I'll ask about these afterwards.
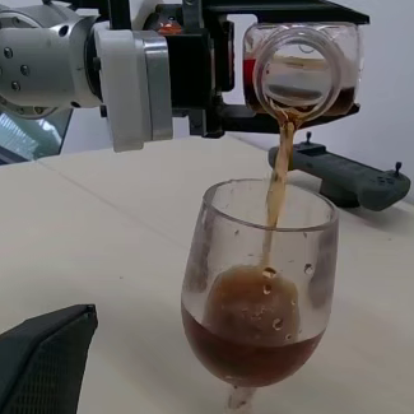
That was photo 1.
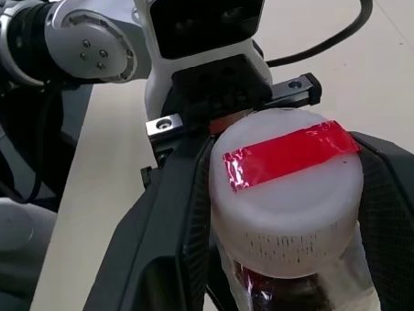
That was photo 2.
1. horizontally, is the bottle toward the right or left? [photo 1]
right
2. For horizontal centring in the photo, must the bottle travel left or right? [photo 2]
left
